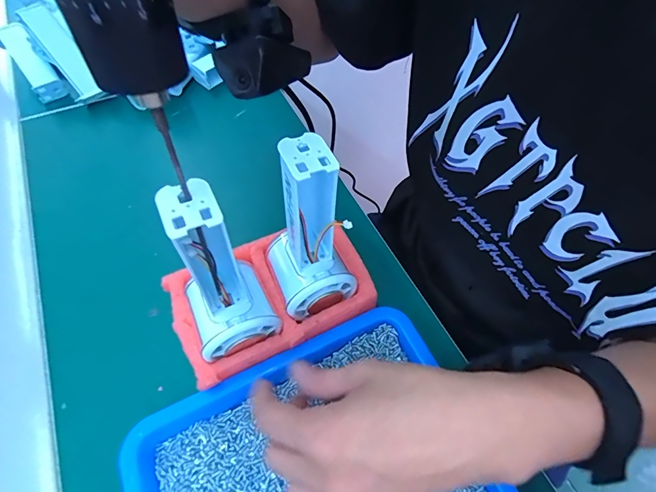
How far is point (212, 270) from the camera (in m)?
0.202
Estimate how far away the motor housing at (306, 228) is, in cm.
24.1
